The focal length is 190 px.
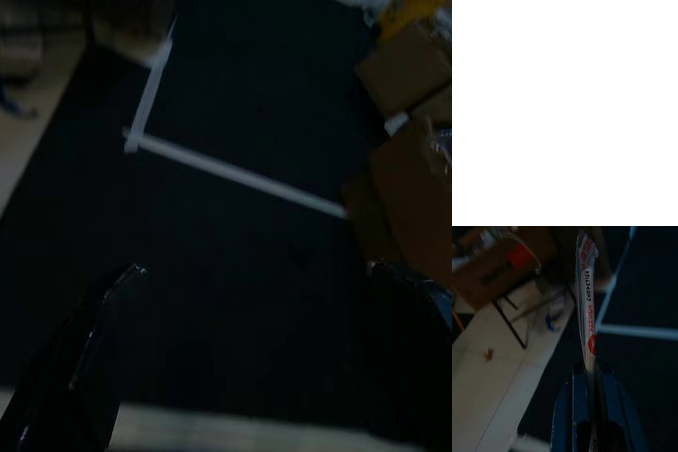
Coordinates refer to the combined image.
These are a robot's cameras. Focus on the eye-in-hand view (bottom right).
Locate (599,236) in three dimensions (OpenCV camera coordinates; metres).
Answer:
(0.177, -0.533, 0.982)

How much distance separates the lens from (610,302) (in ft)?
3.54

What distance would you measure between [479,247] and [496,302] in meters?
0.29

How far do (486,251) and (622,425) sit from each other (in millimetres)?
828

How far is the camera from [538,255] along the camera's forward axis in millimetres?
836

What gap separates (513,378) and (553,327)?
36.4cm

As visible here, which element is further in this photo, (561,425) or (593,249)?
(593,249)

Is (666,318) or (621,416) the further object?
(666,318)

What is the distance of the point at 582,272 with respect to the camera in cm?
11.4

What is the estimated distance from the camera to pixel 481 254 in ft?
2.42

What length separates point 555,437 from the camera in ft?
0.21

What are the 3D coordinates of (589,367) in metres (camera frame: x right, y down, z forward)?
(0.012, 0.013, 0.092)

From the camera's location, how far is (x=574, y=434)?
6.3cm

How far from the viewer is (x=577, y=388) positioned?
0.08 m

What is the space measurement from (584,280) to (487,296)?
31.87 inches

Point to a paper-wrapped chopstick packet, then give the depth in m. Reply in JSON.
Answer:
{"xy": [587, 316], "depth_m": 0.101}

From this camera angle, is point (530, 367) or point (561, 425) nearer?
point (561, 425)

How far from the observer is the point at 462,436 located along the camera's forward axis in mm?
973
